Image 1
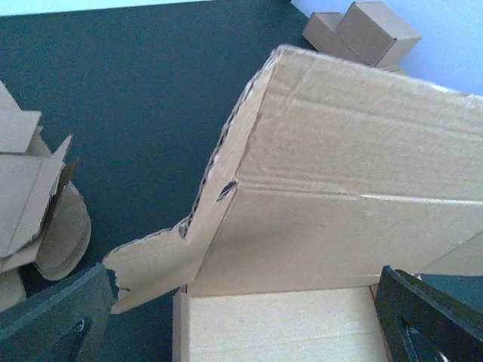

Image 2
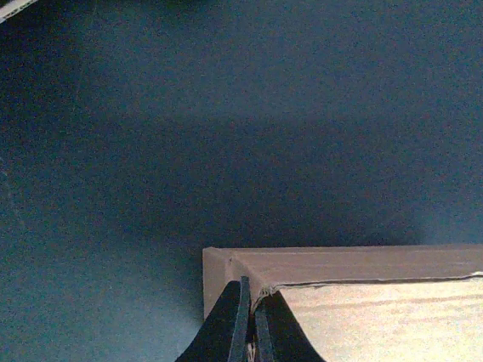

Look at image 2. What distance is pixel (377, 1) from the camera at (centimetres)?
about 28.2 cm
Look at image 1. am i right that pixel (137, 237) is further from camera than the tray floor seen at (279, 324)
yes
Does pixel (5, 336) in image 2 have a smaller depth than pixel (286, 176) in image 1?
no
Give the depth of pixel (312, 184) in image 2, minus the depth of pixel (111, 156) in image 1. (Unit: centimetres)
-8.5 cm
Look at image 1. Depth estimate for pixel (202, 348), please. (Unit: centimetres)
about 19.7 cm
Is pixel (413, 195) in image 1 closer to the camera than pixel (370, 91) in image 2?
yes
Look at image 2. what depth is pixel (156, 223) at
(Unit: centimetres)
about 19.9 cm
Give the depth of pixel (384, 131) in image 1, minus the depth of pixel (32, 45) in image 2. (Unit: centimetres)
-9.3 cm
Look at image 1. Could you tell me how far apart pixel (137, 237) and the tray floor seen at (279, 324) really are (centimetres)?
about 15.1 cm
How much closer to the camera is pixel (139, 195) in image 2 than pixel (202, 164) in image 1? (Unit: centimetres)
15.8 cm
